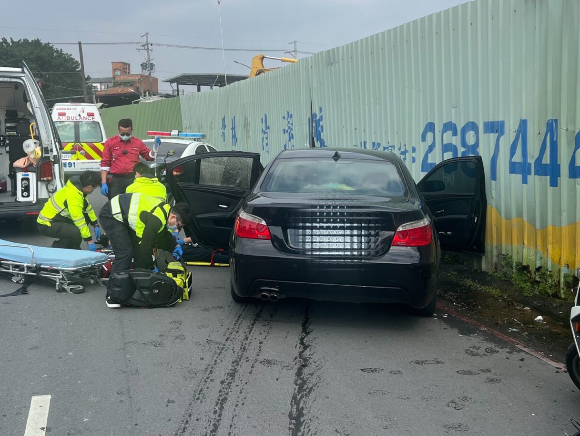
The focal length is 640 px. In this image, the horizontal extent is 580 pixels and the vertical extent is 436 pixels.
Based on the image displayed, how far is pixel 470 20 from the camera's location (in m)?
7.18

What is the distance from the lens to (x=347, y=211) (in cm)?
502

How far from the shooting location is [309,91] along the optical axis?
38.8ft

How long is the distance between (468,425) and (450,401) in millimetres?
314

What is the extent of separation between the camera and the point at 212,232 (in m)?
7.32

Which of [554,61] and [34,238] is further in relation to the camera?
[34,238]

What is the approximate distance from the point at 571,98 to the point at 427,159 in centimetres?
248

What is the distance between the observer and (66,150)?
49.0 feet

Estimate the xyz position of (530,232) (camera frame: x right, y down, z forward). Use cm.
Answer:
(238, 13, 654)

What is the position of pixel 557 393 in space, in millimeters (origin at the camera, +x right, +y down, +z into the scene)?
(1690, 1109, 4220)

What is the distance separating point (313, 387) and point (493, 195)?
376 cm

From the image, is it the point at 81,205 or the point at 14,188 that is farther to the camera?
the point at 14,188

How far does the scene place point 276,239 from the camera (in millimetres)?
5103

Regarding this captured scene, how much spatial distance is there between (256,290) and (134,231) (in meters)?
1.72

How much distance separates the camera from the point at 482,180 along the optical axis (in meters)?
6.49

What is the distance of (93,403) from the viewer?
388 cm

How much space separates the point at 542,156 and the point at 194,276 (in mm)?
3914

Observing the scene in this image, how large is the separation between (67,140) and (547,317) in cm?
1339

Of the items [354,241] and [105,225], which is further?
[105,225]

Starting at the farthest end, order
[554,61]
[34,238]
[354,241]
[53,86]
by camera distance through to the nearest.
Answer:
[53,86] → [34,238] → [554,61] → [354,241]

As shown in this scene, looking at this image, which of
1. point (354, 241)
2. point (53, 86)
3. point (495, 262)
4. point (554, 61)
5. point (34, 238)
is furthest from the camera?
point (53, 86)

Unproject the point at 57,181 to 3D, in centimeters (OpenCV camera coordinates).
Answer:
(-329, -52, 889)

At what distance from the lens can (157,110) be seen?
81.8ft
